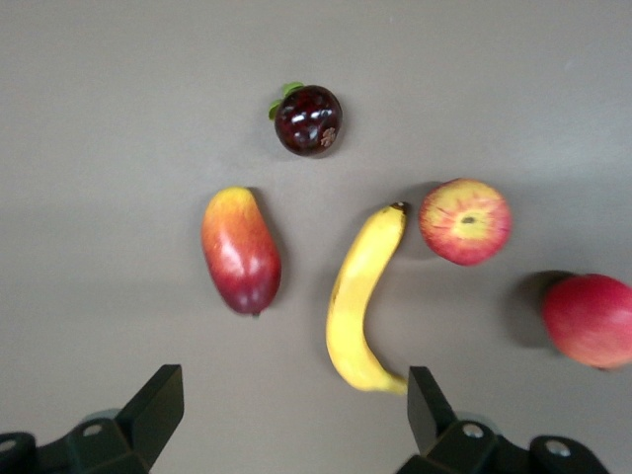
<question>Determine the distance from pixel (27, 99) to pixel (179, 403). In meters, please.</question>
<answer>They're about 0.405 m apart.</answer>
<question>Next, the distance between pixel (589, 260) and pixel (385, 38). In meters, please.</question>
<answer>0.285 m</answer>
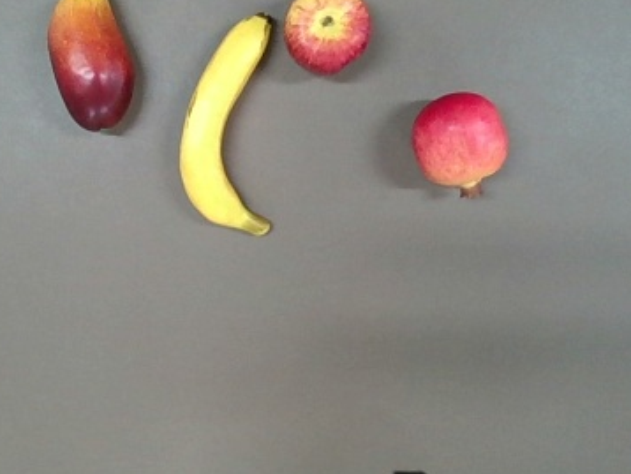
<question>Determine the distance from pixel (187, 420) to pixel (182, 441). In meters, please.</question>
<answer>They're about 0.023 m apart.</answer>
<question>Next, the distance between pixel (157, 414) and pixel (623, 457). In meters, please.</question>
<answer>0.449 m</answer>
